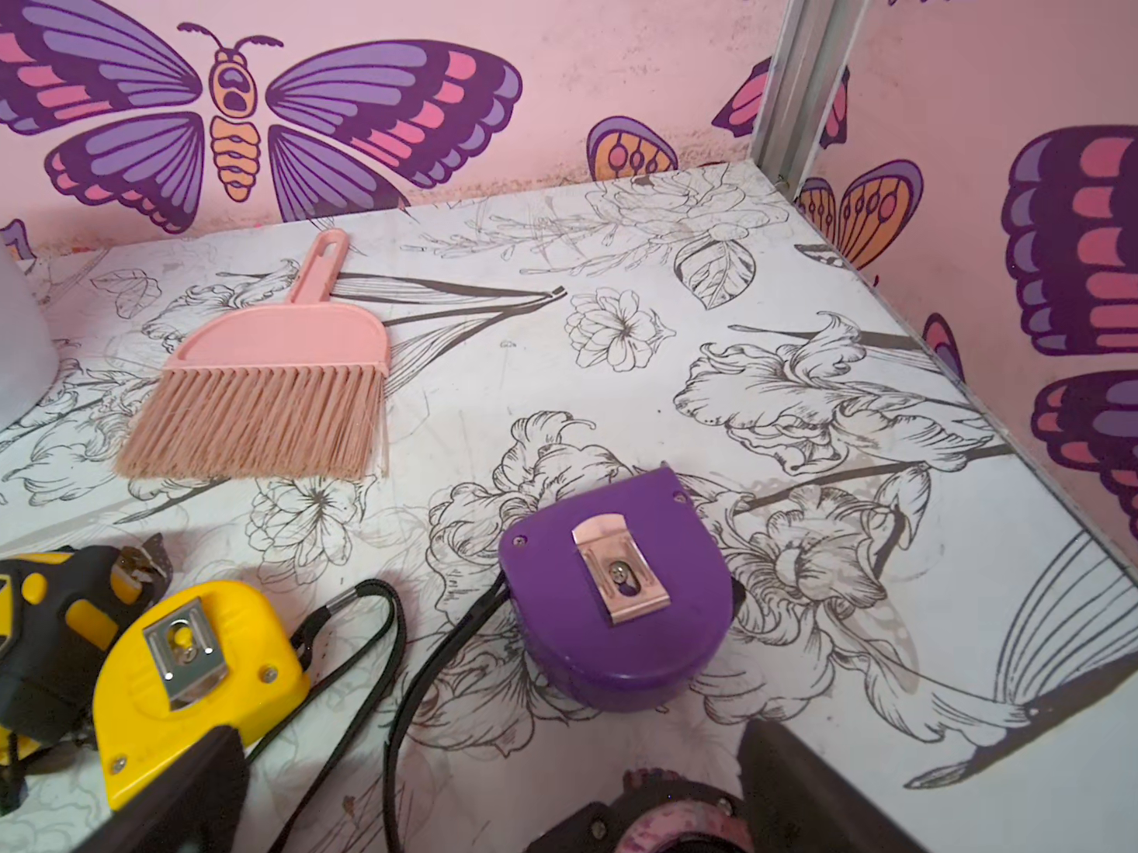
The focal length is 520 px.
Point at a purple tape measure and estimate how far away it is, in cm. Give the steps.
Location: (616, 570)
Endpoints: (524, 640), (720, 554)
Apparent span = sqrt((720 - 524)**2 + (640 - 554)**2) = 214 px
Physical span ~ 6.7 cm
Depth = focal length * physical span / apparent span = 520 * 6.7 / 214 = 16.3 cm
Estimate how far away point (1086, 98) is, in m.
0.22
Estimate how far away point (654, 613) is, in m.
0.16
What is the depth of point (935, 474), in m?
0.21
